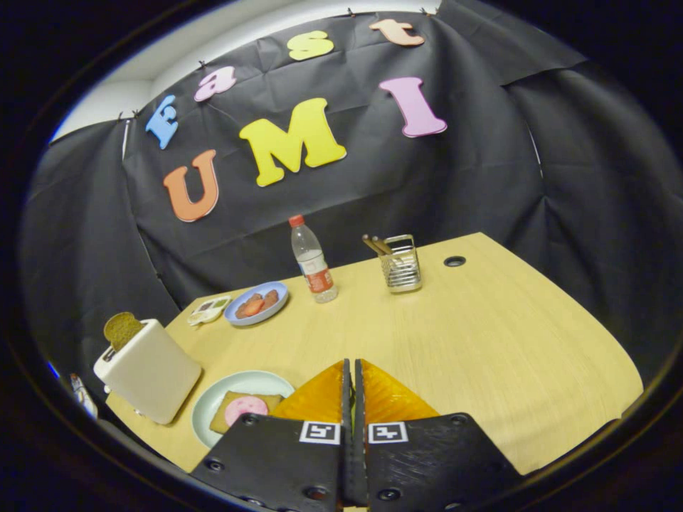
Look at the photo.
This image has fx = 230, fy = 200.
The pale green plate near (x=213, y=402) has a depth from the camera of 26.1 centimetres.
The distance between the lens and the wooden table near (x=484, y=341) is 26.8 centimetres.
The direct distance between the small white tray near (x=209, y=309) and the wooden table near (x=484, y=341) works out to 78.9 centimetres.
